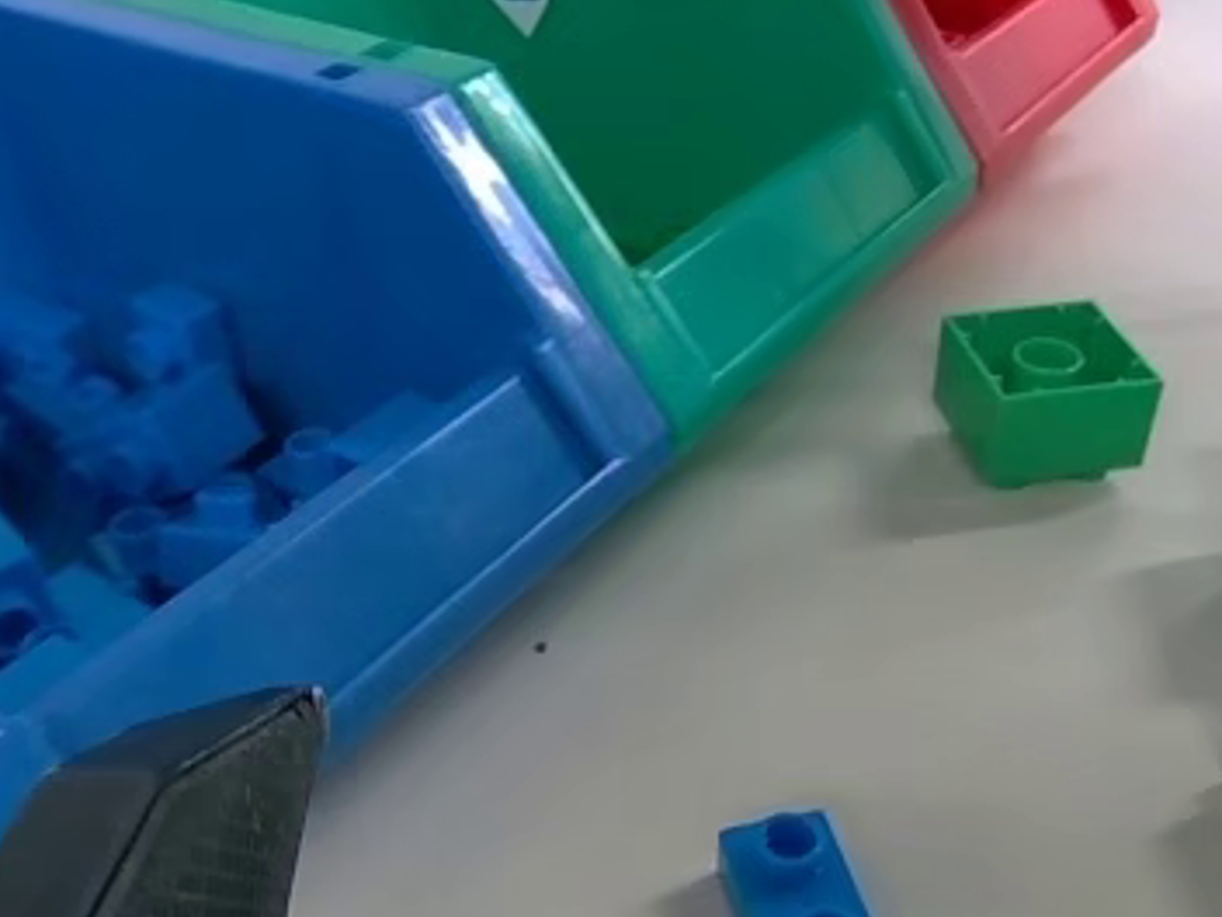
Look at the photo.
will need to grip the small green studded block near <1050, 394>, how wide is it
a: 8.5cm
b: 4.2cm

b: 4.2cm

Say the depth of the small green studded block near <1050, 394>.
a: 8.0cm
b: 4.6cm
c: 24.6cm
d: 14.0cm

c: 24.6cm

